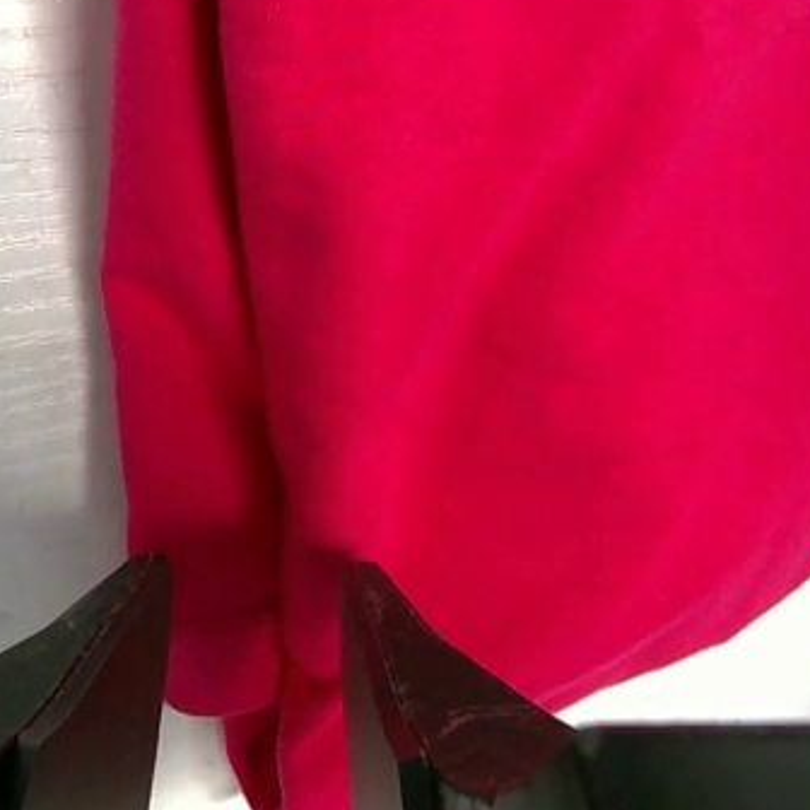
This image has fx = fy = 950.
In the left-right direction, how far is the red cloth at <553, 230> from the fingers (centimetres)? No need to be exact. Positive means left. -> -5
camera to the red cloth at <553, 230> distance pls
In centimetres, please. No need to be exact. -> 15
